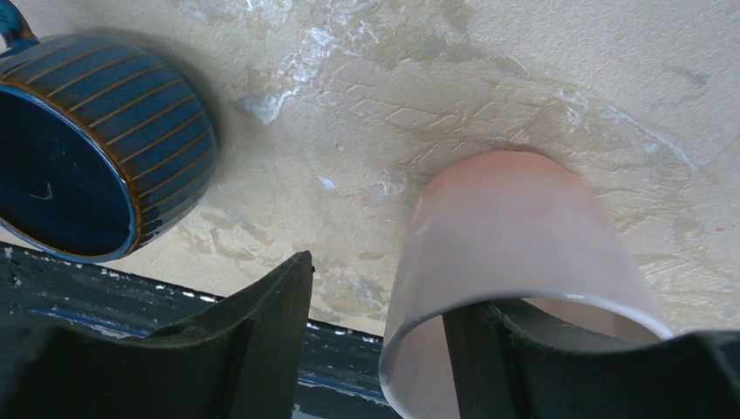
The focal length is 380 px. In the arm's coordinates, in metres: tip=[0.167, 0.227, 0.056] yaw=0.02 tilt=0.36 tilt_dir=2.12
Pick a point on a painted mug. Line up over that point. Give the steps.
Painted mug: pixel (109, 140)
Spot straight below the gripper: (392, 217)
Gap right in the image ~ -0.083 m
Gap up in the image ~ 0.057 m
Image right, in the arm's axes = (cos(yaw), sin(yaw)) = (cos(0.02), sin(0.02)) = (1.000, 0.020)
Image up, in the arm's axes = (-sin(yaw), cos(yaw)) = (-0.020, 1.000)
Move = gap right * image right + gap up * image up = -0.083 * (1.000, 0.020) + 0.057 * (-0.020, 1.000) = (-0.084, 0.055) m
Target = tip + move = (0.167, 0.227) + (-0.084, 0.055) = (0.083, 0.282) m
Length of the move = sqrt((-0.084)**2 + 0.055**2) = 0.100 m
Lined up to begin with (within 0.02 m)? 0.100 >= 0.02, so no
